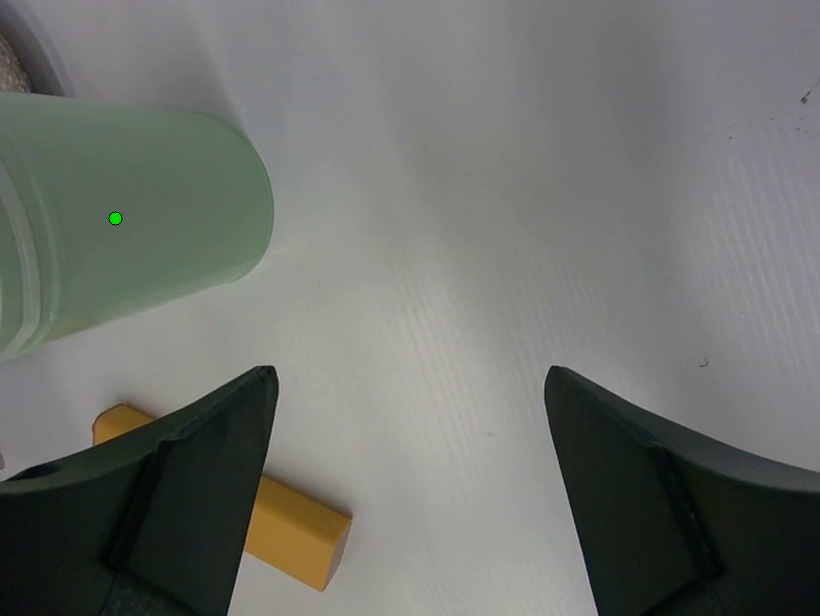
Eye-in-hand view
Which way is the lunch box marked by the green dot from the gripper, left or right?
Left
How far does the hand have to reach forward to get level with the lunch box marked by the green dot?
~76 mm
